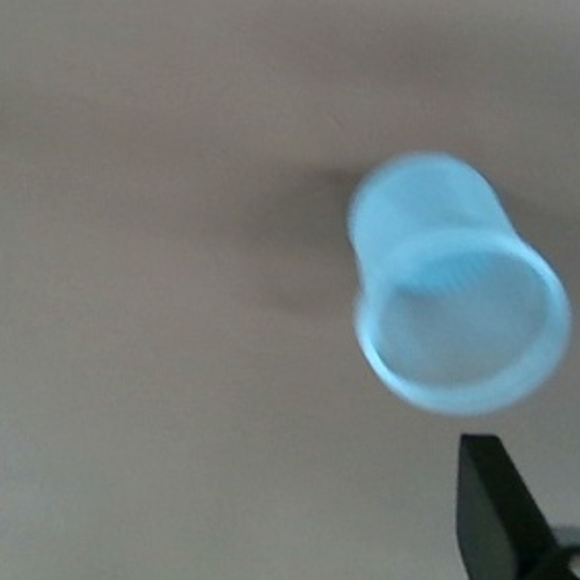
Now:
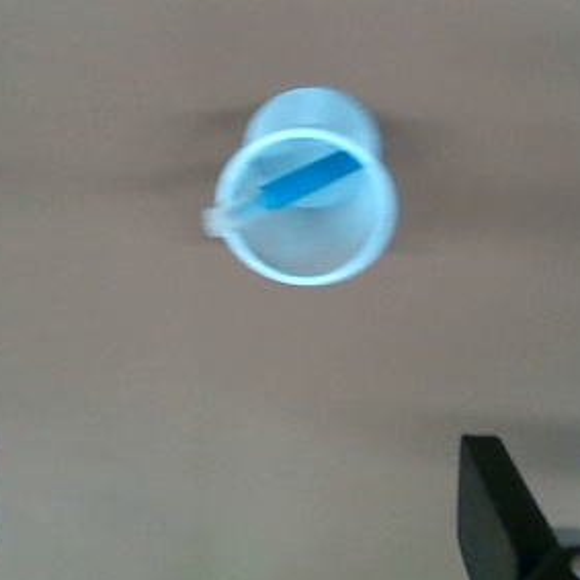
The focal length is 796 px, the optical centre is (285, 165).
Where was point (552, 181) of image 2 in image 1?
out of view
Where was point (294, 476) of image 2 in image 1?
[310, 562]
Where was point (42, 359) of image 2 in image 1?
[46, 411]
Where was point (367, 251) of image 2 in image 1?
[512, 370]
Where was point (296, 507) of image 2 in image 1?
out of view
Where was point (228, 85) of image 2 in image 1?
[348, 138]
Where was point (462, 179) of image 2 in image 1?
out of view
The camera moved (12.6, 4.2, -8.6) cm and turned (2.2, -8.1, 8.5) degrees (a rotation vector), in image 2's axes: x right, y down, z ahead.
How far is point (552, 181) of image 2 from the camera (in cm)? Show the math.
Same point in image 1: out of view, so can't triangulate
Estimated depth: about 50.2 cm
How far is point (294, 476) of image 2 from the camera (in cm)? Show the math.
Same point in image 1: (310, 562)
Lens distortion: small
Without the rotation = (310, 562) rotated by (-2.2, 8.1, -8.5) degrees = (489, 592)
Parallax in x = 489 - 294 = 195 px
Pixels from centre = 489 - 285 = 204 px
Depth = (focal length * move right - pixels from centre * move ahead) / parallax = (796 * 12.6 - 204 * (-8.6)) / 195 = (10029.6 - (-1754.4)) / 195 = 11784 / 195 = 60.4 cm
